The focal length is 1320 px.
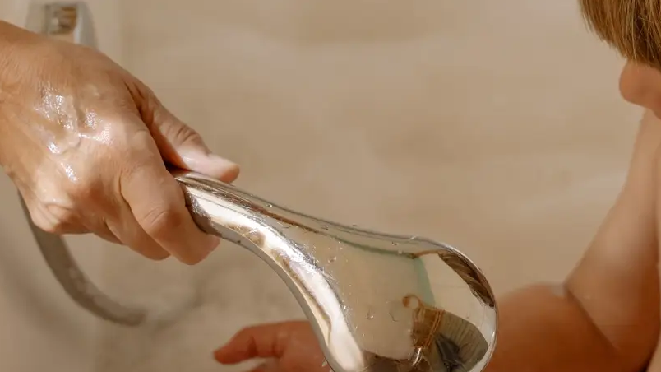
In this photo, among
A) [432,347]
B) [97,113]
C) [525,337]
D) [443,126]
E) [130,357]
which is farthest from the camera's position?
[443,126]

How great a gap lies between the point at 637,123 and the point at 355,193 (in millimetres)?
300

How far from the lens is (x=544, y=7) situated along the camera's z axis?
1.42 metres

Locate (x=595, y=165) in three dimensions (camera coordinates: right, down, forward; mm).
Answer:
(264, -21, 1302)

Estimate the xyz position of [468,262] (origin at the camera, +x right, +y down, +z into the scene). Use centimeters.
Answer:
(7, 4, 65)

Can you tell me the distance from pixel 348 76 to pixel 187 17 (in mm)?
176

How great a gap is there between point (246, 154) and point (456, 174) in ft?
0.69

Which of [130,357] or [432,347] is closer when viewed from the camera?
[432,347]

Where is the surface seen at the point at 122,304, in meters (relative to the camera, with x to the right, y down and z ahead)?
(-0.17, 0.10, 1.11)

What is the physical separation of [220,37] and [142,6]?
0.08 meters

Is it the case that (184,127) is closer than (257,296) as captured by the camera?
Yes

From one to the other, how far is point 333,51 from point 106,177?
72 cm

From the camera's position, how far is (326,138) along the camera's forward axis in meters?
1.35

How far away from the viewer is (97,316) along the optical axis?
3.59 feet

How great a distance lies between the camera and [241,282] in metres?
1.22

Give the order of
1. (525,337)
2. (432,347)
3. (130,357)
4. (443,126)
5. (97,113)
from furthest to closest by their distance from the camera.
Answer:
1. (443,126)
2. (130,357)
3. (525,337)
4. (97,113)
5. (432,347)

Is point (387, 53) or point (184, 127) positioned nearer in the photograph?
point (184, 127)

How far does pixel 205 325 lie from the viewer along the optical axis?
1.18 meters

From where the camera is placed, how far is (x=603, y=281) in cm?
97

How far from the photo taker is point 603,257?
97cm

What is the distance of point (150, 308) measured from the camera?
1.17 m

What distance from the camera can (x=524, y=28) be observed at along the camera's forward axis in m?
1.41

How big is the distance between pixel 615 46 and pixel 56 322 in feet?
1.68
